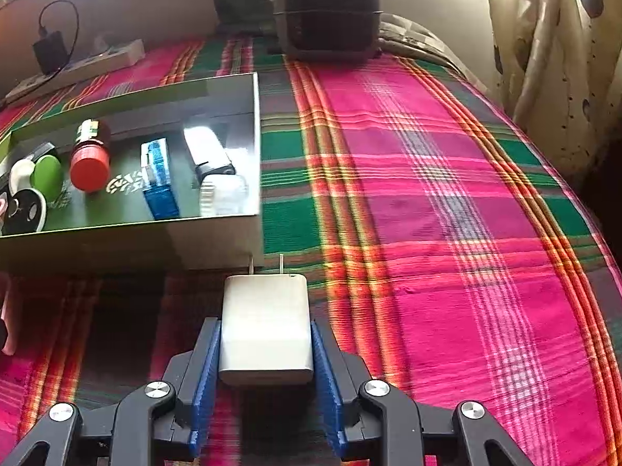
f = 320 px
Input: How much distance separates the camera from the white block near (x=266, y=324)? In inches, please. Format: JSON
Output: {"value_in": 4.4}
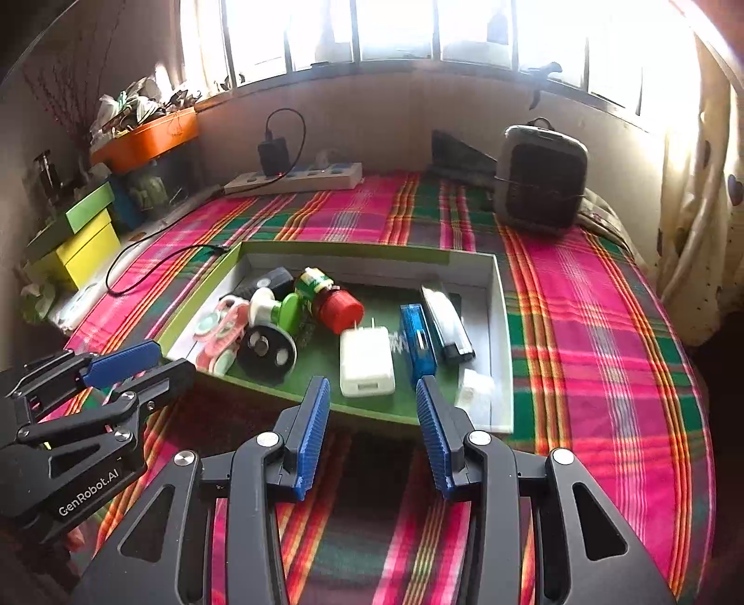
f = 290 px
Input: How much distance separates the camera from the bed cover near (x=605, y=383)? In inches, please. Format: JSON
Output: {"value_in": 6.3}
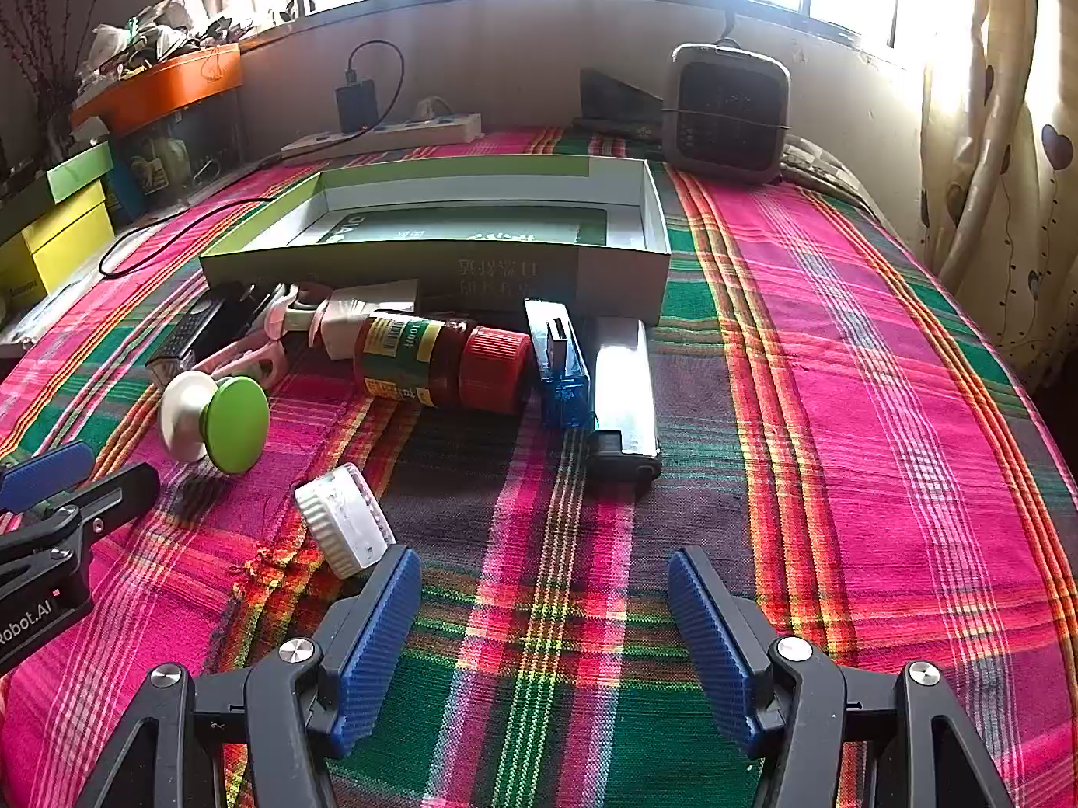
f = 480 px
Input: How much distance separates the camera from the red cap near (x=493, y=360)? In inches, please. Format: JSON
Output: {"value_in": 5.8}
